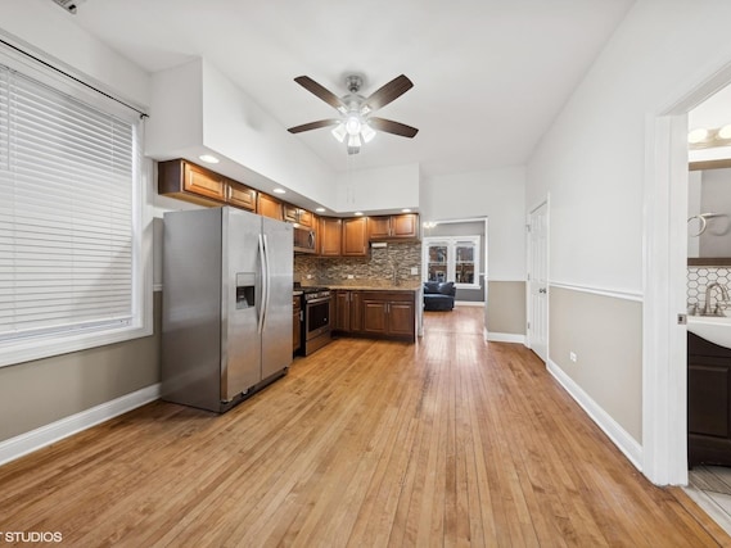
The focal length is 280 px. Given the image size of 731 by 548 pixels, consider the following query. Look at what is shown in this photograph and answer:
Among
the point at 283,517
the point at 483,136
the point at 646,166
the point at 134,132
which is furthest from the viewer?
the point at 483,136

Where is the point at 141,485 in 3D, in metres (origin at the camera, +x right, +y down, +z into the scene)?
(-1.22, 1.16, 1.57)

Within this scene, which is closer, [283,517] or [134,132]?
[283,517]

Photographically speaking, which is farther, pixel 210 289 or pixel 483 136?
pixel 483 136

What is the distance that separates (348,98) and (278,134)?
4.00 feet

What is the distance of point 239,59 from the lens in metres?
2.32

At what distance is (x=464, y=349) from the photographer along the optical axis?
4.22m

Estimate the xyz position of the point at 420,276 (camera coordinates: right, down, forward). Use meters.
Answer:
(1.02, 0.04, 5.16)

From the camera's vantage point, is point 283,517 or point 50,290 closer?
point 283,517

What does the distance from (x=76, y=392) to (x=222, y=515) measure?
1622 mm

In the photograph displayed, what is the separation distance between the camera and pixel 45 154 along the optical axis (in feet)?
6.57

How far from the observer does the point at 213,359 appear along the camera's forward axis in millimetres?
2356

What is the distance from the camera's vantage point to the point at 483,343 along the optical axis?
180 inches

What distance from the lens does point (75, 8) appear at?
6.14 feet

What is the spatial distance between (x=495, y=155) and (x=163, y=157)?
4174 millimetres

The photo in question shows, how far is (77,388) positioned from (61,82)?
2.19m

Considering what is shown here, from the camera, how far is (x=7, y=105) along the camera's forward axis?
1832mm

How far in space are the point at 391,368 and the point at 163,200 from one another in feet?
9.67

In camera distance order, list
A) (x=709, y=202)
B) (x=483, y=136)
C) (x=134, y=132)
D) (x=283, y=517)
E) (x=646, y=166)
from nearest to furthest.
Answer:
(x=283, y=517)
(x=646, y=166)
(x=709, y=202)
(x=134, y=132)
(x=483, y=136)

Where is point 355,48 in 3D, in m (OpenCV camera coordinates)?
(-0.07, -1.72, 2.16)

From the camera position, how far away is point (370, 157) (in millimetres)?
4276

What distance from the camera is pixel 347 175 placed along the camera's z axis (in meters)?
4.86

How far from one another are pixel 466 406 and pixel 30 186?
3.62m
